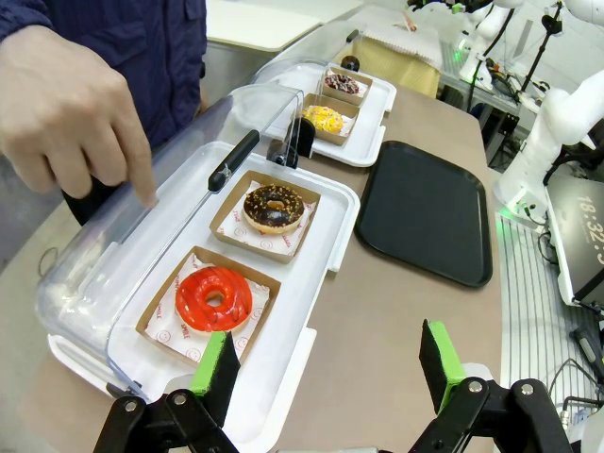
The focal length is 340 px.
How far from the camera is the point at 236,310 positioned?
39.1 centimetres

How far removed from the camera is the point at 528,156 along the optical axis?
0.815 m

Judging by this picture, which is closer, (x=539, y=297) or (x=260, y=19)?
(x=539, y=297)

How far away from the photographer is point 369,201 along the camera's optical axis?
61.4cm

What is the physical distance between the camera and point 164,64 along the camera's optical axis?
21.28 inches

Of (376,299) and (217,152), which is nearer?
(376,299)

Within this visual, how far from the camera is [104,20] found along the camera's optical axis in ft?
1.283

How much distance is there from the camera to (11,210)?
127.8 centimetres

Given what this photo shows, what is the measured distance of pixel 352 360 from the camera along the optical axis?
0.413m

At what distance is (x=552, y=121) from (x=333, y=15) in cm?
126.2

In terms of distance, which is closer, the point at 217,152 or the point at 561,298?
the point at 217,152

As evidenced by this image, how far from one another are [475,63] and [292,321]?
61.17 inches

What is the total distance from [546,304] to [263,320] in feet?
2.411

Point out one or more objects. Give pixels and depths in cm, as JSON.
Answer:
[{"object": "red-glazed donut", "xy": [213, 299], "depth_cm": 41.3}, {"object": "chocolate donut", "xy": [274, 208], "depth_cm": 51.9}, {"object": "black tray", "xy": [425, 213], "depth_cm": 62.1}, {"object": "white display tray", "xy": [311, 274], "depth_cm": 48.4}]

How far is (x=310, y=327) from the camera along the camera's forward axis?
0.435 metres

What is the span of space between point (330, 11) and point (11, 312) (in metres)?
2.116

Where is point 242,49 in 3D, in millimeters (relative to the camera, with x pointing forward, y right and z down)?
(1064, -208, -634)

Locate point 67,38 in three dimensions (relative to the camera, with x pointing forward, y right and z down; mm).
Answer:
(368, -354, -292)
